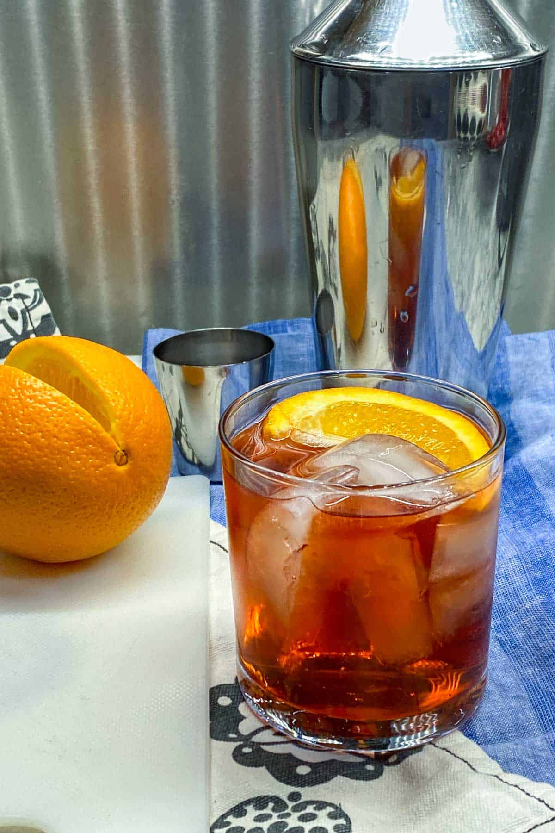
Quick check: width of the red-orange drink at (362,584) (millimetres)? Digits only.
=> 71
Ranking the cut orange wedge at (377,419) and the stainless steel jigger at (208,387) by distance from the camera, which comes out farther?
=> stainless steel jigger
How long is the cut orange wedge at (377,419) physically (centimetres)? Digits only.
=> 6.5
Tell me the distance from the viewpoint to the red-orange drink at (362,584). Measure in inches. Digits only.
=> 14.3
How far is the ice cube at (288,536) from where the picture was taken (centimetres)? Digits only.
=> 37.0
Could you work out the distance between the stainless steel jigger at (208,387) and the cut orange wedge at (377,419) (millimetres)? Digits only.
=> 151
